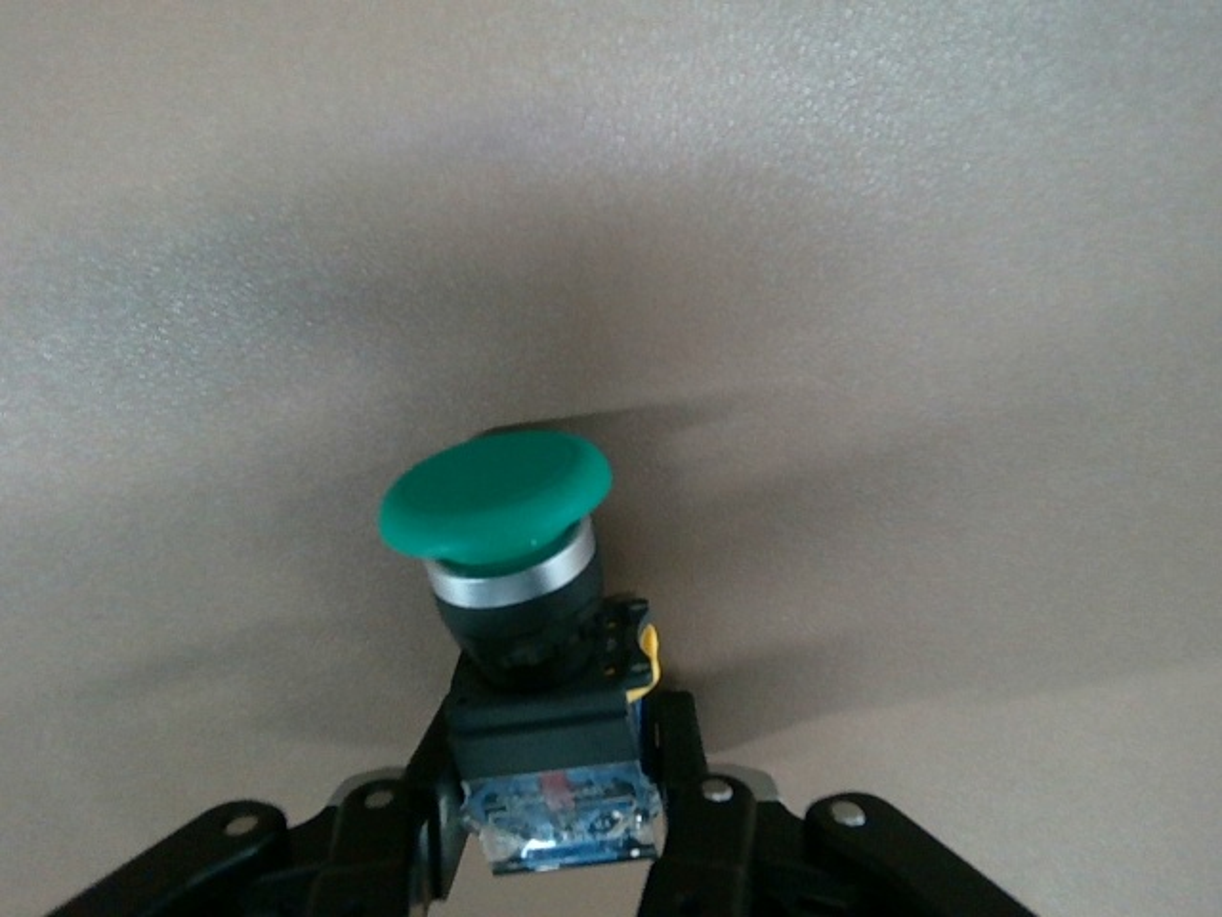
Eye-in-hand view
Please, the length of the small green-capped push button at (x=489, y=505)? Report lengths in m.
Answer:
0.038
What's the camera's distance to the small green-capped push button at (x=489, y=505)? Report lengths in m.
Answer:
0.117
